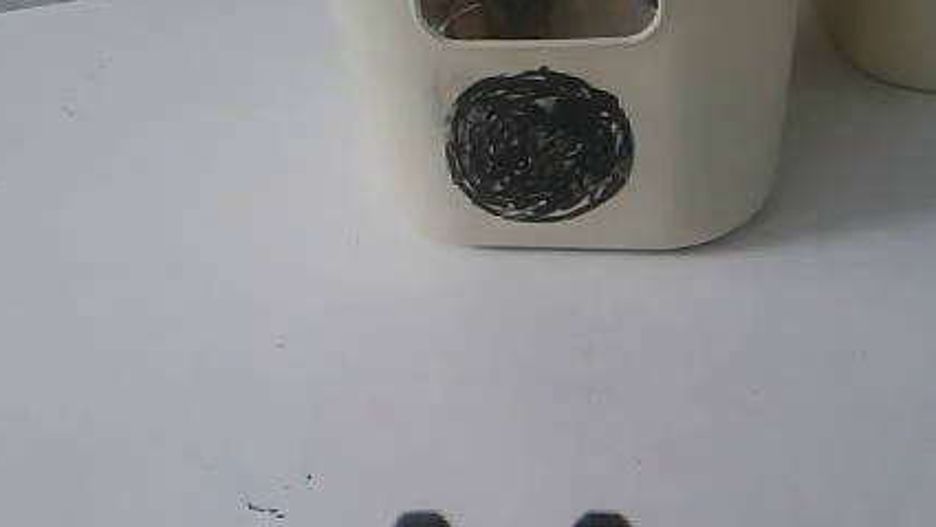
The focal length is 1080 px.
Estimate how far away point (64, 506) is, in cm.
36.3
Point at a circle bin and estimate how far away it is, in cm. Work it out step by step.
Position in the image: (600, 131)
Opposite edges: (342, 35), (793, 35)
Apparent size = 793 - 342 = 451 px
Physical size ≈ 15.9 cm
Depth = focal length · physical size / apparent size = 1080 · 15.9 / 451 = 38.1 cm
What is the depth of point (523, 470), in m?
0.354
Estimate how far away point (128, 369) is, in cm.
41.7
